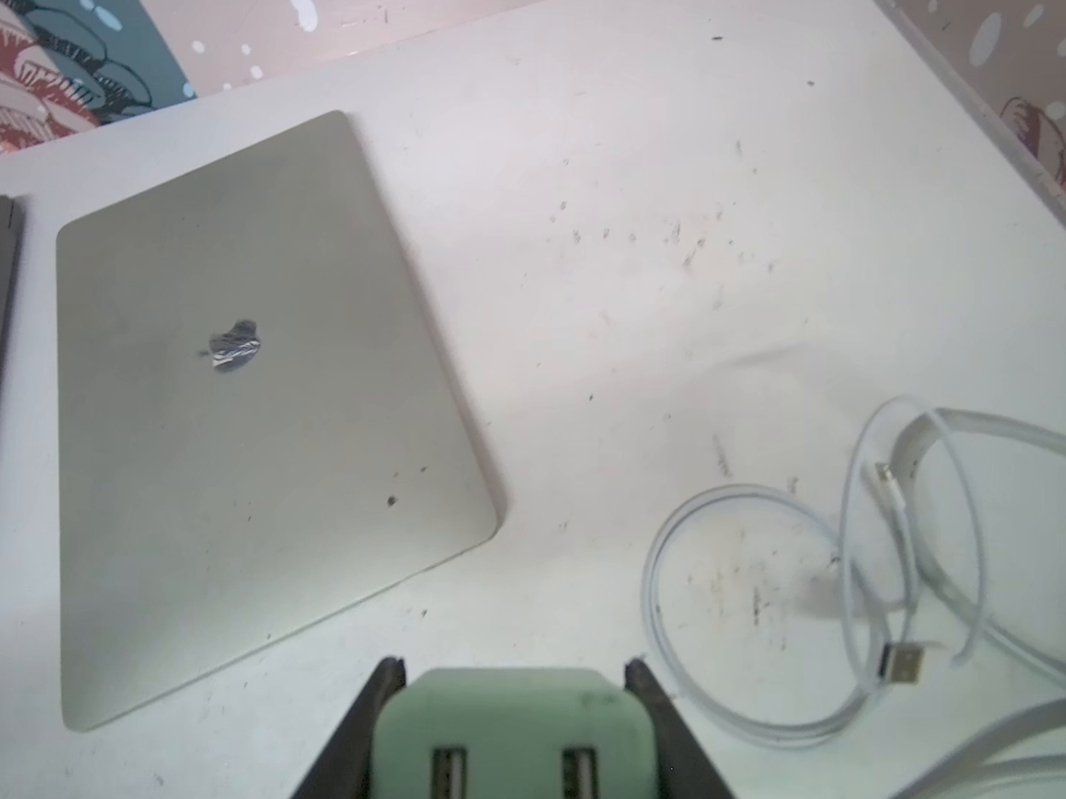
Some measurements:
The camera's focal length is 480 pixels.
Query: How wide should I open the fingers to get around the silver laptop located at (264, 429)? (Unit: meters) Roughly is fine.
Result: 0.22 meters, roughly.
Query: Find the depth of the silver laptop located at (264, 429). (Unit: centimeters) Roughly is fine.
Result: Depth: 26 centimeters.
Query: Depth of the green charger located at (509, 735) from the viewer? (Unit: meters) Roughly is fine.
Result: Close to 0.06 meters.
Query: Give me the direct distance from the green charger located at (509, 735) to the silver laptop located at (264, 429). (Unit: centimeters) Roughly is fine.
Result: roughly 24 centimeters
